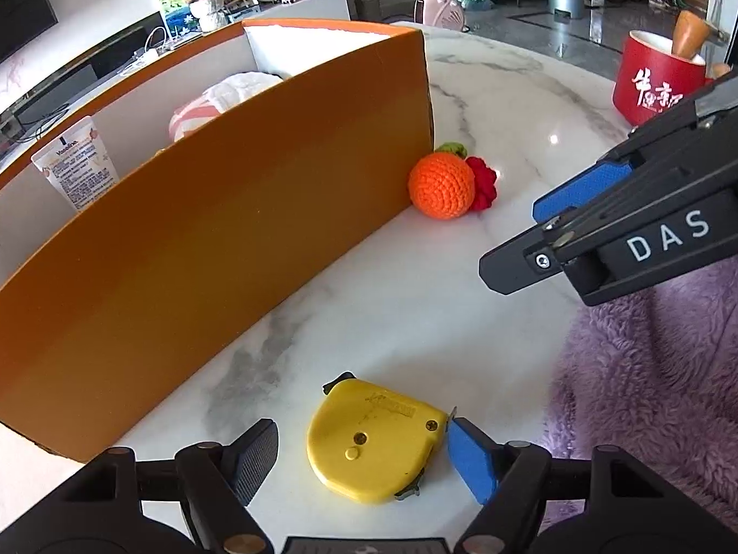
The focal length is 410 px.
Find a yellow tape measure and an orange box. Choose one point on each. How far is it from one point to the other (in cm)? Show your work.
Yellow tape measure: at (371, 438), depth ≈ 15.4 cm
Orange box: at (71, 323), depth ≈ 15.0 cm
Offset in the image plane ≈ 14.3 cm
Depth offset = 15.4 - 15.0 = 0.4 cm
Total distance = sqrt(offset in the image plane^2 + depth offset^2) = sqrt(14.3^2 + 0.4^2) = 14.3 cm
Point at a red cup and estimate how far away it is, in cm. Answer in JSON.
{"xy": [653, 79], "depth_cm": 24.0}
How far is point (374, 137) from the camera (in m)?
0.212
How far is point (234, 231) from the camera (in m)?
0.189
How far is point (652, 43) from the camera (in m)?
0.248
